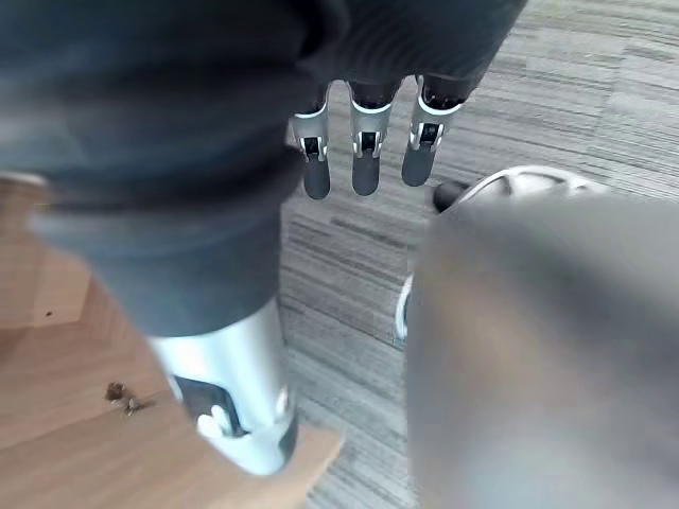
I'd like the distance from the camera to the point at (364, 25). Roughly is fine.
Close to 54 mm.
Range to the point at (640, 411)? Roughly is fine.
The point at (640, 411) sits about 93 mm away.
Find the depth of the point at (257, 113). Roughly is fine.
Looks like 48 mm.
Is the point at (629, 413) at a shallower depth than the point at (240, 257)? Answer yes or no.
No
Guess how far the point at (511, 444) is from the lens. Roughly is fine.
It's 97 mm away.
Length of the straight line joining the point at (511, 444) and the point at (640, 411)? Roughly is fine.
Roughly 38 mm.
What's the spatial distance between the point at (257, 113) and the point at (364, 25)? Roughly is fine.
25 mm or so.
